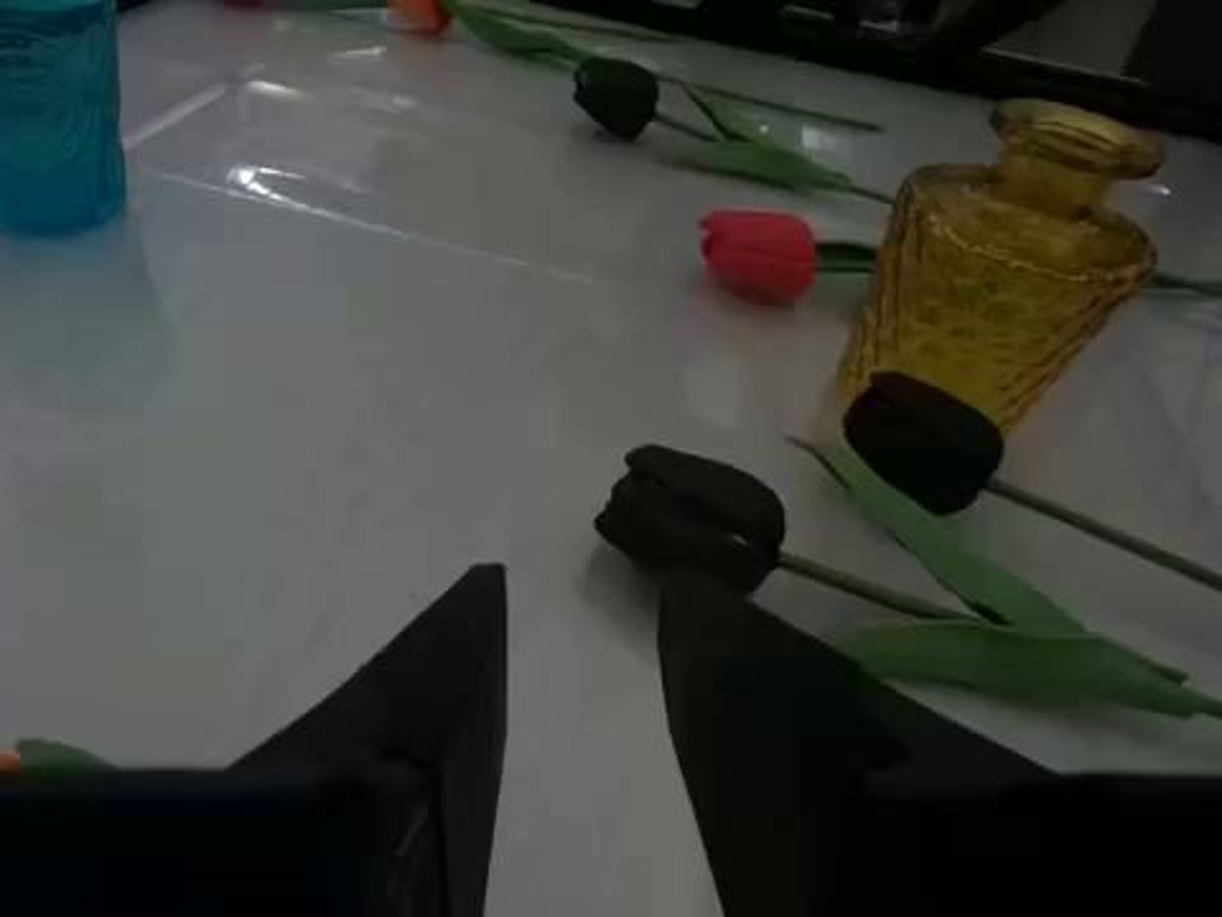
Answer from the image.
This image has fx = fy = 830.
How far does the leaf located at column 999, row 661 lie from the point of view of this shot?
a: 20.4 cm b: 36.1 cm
a
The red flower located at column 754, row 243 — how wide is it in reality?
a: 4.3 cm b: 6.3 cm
a
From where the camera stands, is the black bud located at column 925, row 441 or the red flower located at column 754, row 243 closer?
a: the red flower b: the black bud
b
